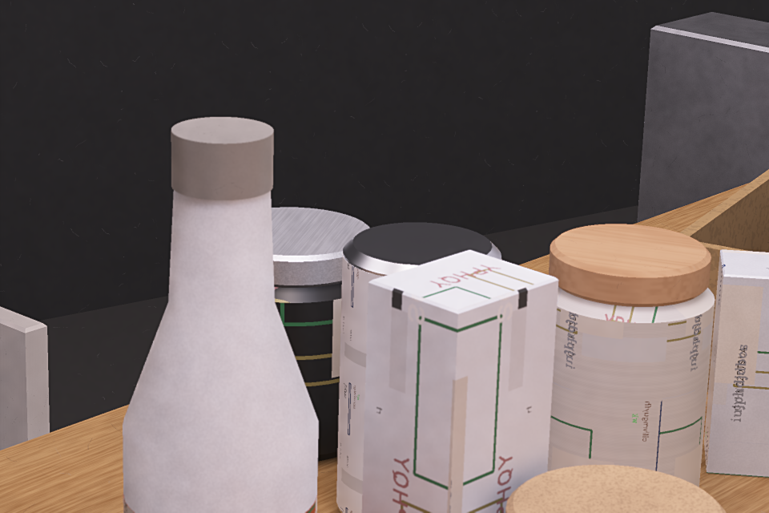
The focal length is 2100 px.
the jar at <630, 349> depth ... 0.836 m
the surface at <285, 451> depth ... 0.625 m
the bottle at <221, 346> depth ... 0.617 m
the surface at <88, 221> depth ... 3.277 m
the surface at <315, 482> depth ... 0.645 m
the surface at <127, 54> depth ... 3.235 m
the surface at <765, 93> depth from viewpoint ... 2.199 m
